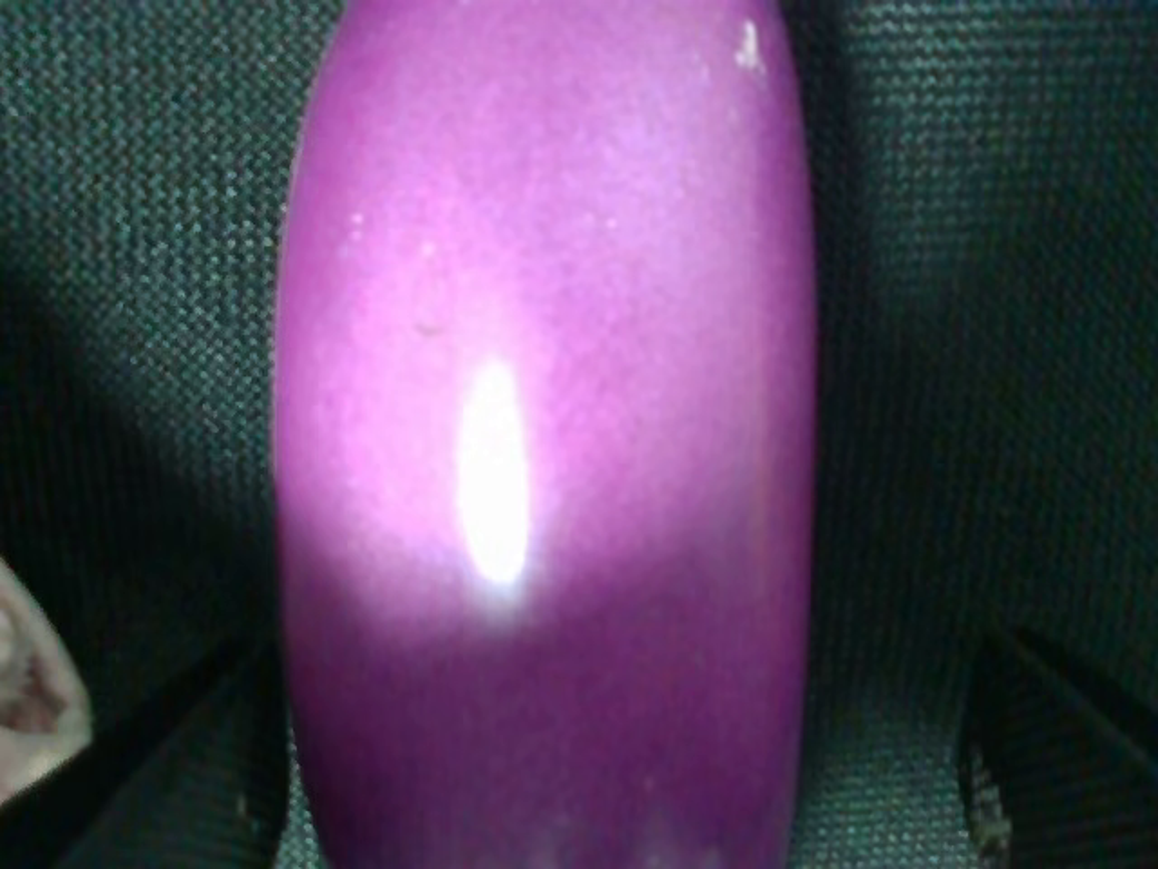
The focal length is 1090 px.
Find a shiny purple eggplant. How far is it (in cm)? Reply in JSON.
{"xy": [545, 343], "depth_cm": 8.7}
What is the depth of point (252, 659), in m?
0.11
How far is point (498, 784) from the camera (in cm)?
9.3
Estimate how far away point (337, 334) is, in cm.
9.2
